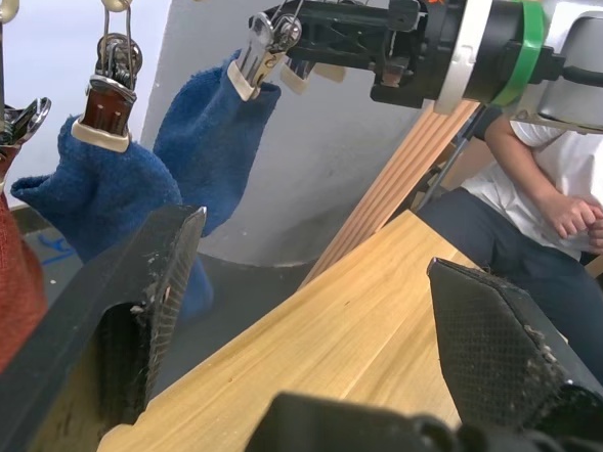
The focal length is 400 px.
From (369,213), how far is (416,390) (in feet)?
1.235

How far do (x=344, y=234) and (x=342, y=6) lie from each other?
56.0 centimetres

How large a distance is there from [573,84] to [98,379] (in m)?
0.231

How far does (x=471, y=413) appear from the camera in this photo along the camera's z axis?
0.082 metres

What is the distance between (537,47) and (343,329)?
26.3cm

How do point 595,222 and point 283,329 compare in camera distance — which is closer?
point 283,329

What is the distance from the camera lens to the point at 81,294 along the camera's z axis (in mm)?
63

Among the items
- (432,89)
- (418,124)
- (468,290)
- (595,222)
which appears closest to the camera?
(468,290)

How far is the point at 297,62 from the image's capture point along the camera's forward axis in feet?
0.752

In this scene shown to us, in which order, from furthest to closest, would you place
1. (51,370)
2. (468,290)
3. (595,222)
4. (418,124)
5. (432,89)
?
(595,222) > (418,124) > (432,89) > (468,290) > (51,370)

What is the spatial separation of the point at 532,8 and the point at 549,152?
0.845 meters

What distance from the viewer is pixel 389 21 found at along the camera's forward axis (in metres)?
0.196

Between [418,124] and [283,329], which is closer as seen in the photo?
[283,329]

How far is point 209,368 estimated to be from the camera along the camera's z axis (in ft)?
1.020

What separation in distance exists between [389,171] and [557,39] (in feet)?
1.289

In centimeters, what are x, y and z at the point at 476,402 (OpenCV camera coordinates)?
(3.5, 3.5, 8.1)

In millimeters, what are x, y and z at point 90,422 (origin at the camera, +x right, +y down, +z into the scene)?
(-33, 31, 62)

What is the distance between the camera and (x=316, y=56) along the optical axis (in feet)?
0.721

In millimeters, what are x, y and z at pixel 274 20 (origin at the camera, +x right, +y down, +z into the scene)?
(-14, -106, 207)

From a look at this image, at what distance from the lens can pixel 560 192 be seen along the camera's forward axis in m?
0.920

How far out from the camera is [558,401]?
2.51 inches

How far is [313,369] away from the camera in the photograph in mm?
328

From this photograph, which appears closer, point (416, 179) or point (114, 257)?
point (114, 257)
